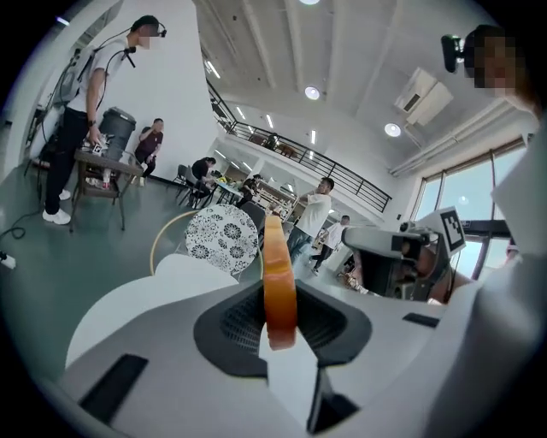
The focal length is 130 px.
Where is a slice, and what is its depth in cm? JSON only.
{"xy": [279, 281], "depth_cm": 9.1}
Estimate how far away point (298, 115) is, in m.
4.493
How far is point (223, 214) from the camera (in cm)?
69.7
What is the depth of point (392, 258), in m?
0.123
